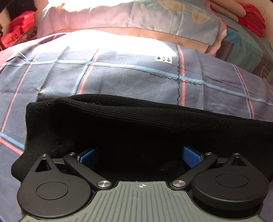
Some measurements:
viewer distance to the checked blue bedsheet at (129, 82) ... 18.2 centimetres.
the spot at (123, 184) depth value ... 6.4 centimetres.
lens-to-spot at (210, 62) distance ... 22.8 centimetres.
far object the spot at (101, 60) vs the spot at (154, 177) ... The spot at (101, 60).
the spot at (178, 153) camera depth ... 13.4 centimetres.
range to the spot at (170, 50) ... 22.2 centimetres.
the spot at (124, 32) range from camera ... 53.9 centimetres.
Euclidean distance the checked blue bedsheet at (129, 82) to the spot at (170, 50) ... 11.6 centimetres.
